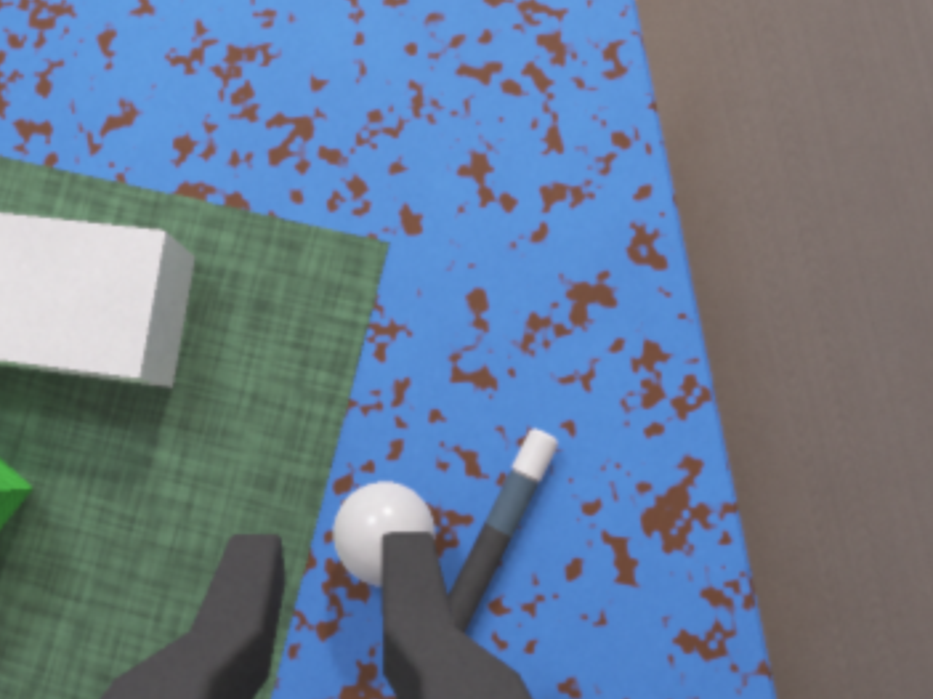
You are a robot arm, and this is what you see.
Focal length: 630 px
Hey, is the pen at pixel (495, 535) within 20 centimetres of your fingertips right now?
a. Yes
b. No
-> a
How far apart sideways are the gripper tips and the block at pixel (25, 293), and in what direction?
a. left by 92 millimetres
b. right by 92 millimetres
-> a
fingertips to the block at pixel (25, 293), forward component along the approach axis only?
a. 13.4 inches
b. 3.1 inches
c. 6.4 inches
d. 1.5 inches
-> b
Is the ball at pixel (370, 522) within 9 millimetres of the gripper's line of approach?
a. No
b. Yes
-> a
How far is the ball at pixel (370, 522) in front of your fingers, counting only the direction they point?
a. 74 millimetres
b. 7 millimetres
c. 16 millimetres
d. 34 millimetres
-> d
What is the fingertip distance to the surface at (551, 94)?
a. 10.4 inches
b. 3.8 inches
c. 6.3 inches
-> c
